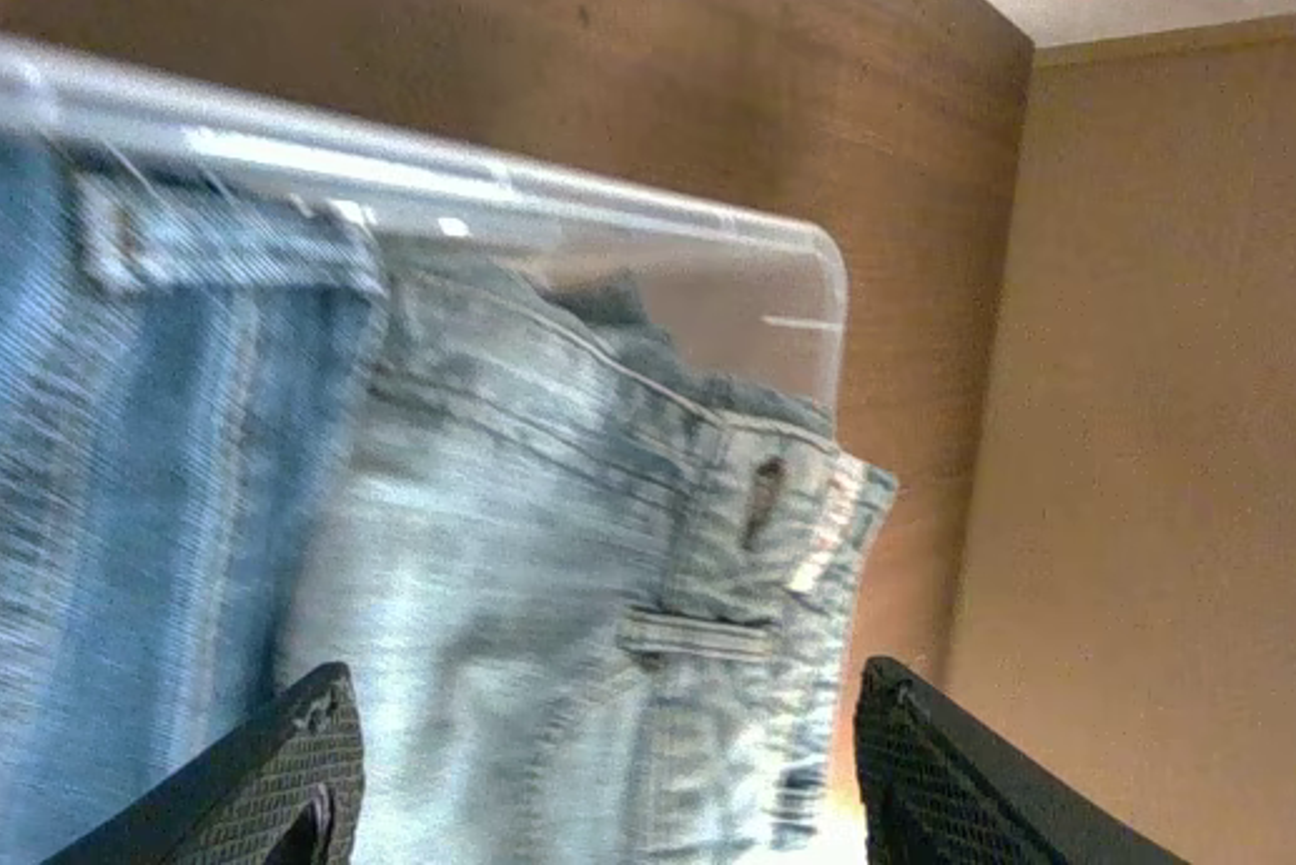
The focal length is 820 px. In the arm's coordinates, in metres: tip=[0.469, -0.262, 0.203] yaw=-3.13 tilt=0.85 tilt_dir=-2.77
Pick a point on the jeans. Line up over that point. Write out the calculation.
Jeans: at (602, 515)
Going straight down, the gripper lands at: (265, 528)
Error right in the picture ≈ 0.112 m
Error up in the picture ≈ -0.027 m
Picture right, in the arm's axes = (cos(yaw), sin(yaw)) = (cos(-3.13), sin(-3.13)) = (-1.000, -0.012)
Picture up, in the arm's axes = (-sin(yaw), cos(yaw)) = (0.012, -1.000)
Move = error right × picture right + error up × picture up = 0.112 × (-1.000, -0.012) + (-0.027) × (0.012, -1.000) = (-0.112, 0.026) m
New position = tip + move = (0.469, -0.262) + (-0.112, 0.026) = (0.357, -0.236) m
Distance to move = √((-0.112)² + 0.026²) = 0.115 m
Lined up to begin with (within 0.02 m)? 0.115 ≥ 0.02, so no
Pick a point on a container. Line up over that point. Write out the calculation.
Container: at (738, 267)
Going straight down, the gripper lands at: (265, 528)
Error right in the picture ≈ 0.175 m
Error up in the picture ≈ 0.049 m
Picture right, in the arm's axes = (cos(yaw), sin(yaw)) = (cos(-3.13), sin(-3.13)) = (-1.000, -0.012)
Picture up, in the arm's axes = (-sin(yaw), cos(yaw)) = (0.012, -1.000)
Move = error right × picture right + error up × picture up = 0.175 × (-1.000, -0.012) + 0.049 × (0.012, -1.000) = (-0.174, -0.051) m
New position = tip + move = (0.469, -0.262) + (-0.174, -0.051) = (0.295, -0.313) m
Distance to move = √((-0.174)² + (-0.051)²) = 0.181 m
Lined up to begin with (within 0.02 m)? 0.181 ≥ 0.02, so no
